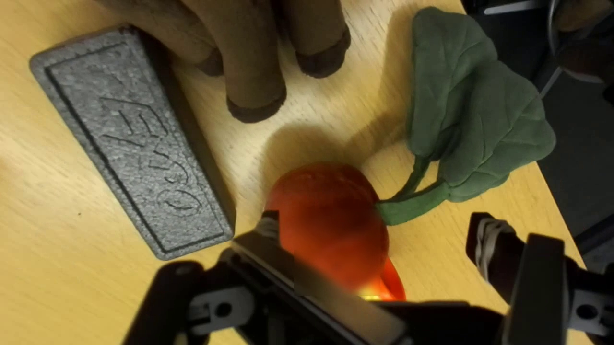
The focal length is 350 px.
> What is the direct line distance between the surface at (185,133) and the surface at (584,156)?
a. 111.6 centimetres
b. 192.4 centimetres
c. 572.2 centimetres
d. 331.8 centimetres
b.
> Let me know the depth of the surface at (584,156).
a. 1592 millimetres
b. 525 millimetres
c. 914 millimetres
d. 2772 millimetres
a.
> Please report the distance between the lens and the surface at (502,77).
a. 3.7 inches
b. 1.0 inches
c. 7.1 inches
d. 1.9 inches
c.
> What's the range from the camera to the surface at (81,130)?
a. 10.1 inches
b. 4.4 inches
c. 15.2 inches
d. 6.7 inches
d.
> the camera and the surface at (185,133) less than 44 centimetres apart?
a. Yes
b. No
a.
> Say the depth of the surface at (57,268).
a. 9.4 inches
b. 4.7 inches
a.
